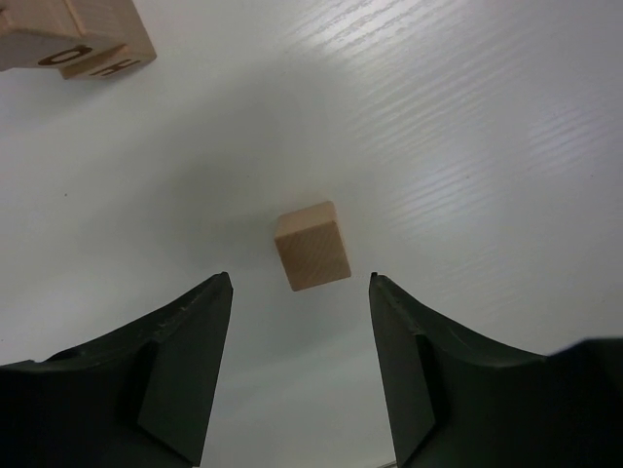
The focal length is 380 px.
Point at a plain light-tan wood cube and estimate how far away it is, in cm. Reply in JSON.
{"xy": [308, 238], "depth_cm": 17.4}
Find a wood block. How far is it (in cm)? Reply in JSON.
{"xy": [137, 53], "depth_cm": 15.4}
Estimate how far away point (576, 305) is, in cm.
22.2
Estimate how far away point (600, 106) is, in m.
0.181
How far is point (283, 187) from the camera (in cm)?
19.5
